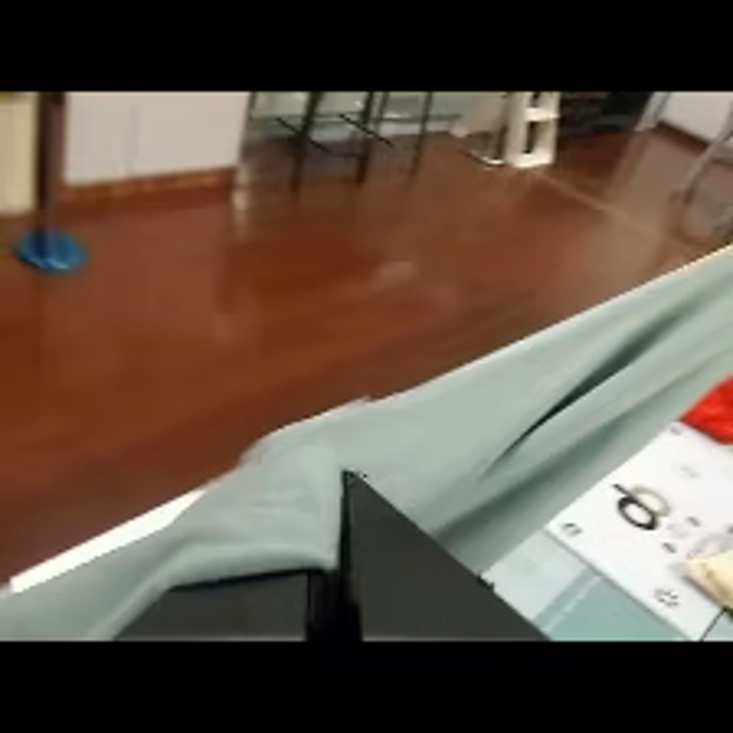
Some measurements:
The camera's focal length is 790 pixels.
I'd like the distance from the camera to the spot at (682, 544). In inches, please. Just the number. 43.9
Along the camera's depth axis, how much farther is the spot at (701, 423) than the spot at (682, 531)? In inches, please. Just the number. 10.6
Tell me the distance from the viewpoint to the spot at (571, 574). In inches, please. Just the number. 39.8
